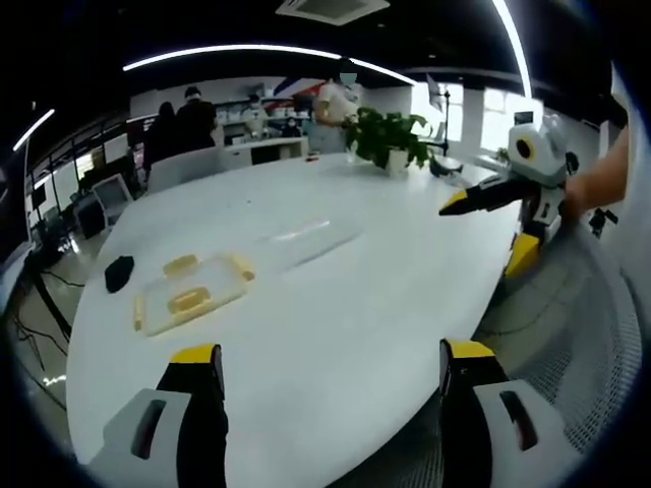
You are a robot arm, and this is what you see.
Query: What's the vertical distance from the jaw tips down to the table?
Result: 9.1 cm
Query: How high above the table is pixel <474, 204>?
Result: 12.0 cm
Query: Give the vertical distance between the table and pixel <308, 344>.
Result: 0.0 cm
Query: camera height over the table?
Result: 19.9 cm
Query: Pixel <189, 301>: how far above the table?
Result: 2.7 cm
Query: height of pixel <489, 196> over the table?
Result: 13.6 cm
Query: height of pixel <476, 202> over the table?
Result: 12.4 cm
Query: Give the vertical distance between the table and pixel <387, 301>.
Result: 0.0 cm
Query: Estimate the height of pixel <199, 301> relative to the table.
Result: 2.1 cm
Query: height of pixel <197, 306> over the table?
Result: 1.6 cm
